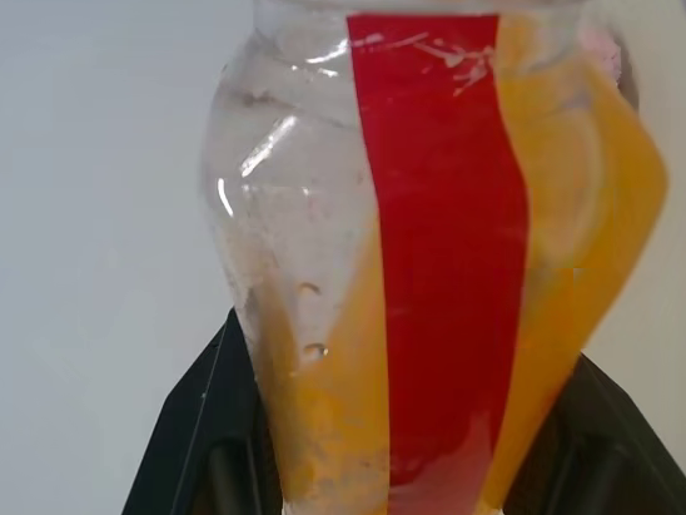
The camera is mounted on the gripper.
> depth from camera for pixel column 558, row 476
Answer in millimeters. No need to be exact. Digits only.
66
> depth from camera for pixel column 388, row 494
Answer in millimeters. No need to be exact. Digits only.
69
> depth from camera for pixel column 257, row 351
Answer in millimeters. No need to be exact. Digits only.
71
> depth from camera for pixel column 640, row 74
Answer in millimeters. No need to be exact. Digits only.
312
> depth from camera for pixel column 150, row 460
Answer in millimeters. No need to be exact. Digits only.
61
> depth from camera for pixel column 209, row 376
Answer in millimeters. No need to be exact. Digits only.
69
